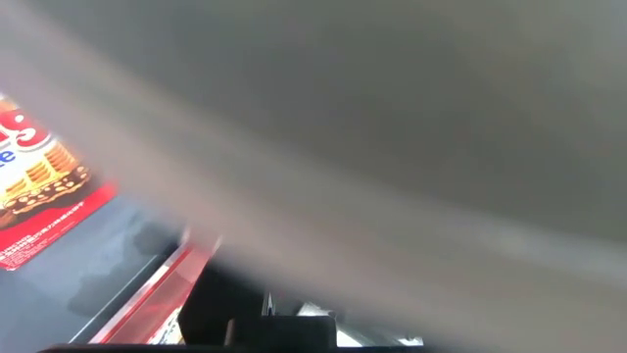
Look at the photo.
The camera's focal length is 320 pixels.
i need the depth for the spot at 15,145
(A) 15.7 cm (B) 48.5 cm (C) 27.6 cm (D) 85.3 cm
A
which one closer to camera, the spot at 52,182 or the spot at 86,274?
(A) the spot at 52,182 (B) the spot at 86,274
A
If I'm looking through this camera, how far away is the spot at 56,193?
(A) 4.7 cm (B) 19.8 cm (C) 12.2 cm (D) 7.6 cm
B
